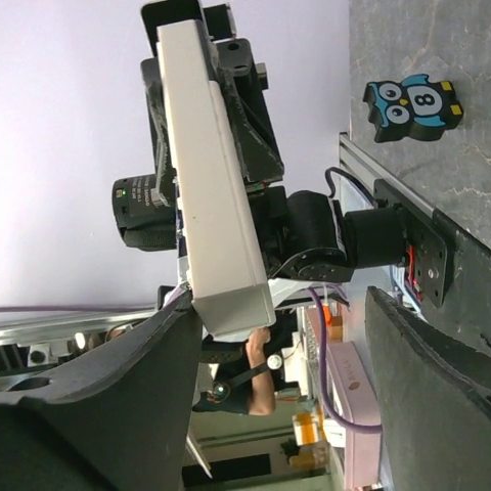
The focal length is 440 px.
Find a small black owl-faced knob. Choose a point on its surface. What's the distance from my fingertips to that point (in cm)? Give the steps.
Where the fingertips would meet: pixel (284, 297), depth ≈ 14.9 cm
Small black owl-faced knob: pixel (415, 107), depth ≈ 34.0 cm
Forward = object depth - fingertip depth = 34.0 - 14.9 = 19.1 cm
Right of the fingertips ≈ 10.0 cm
Down from the fingertips ≈ -12.4 cm
Total distance = √(forward² + right² + down²) = √(19.1² + 10.0² + (-12.4)²) = 24.9 cm
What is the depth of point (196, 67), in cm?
18.8
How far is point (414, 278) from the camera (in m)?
0.457
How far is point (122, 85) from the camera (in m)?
0.654
